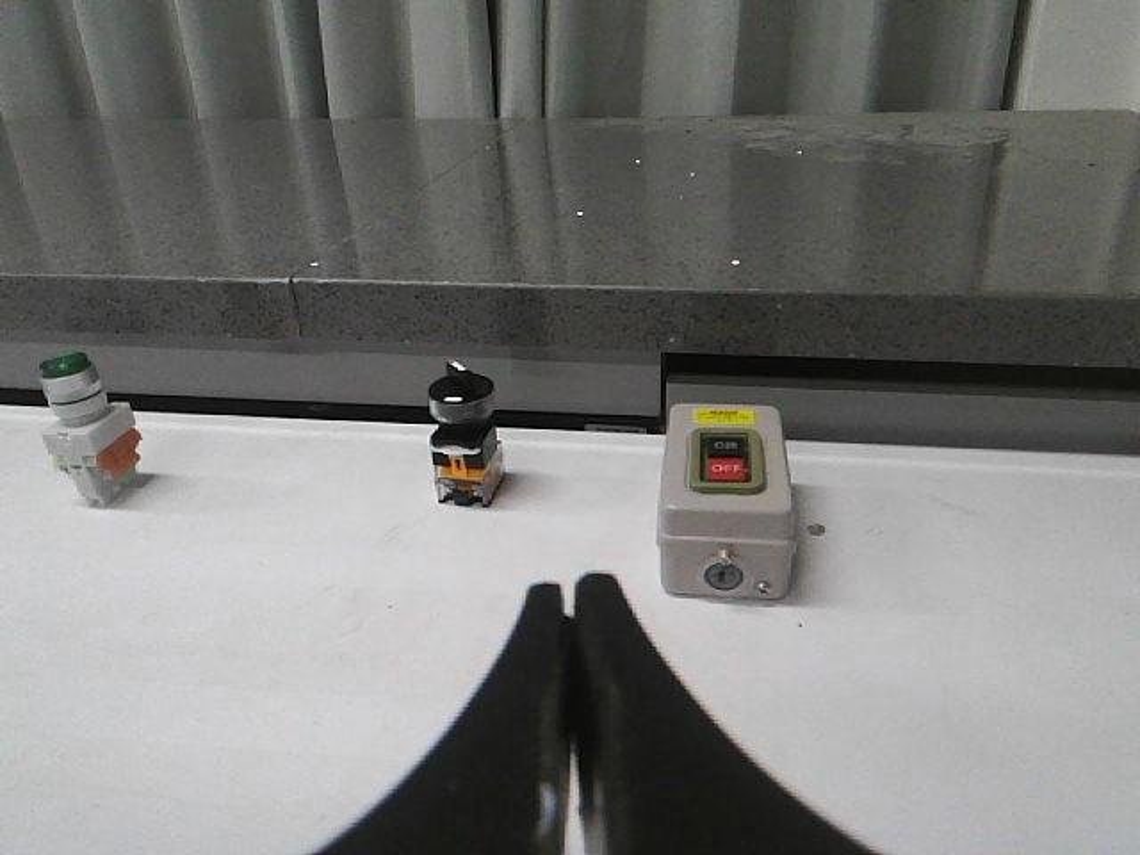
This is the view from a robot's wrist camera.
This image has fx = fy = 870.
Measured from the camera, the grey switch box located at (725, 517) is 14.7 in away.
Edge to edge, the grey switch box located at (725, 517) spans 2.2 in.
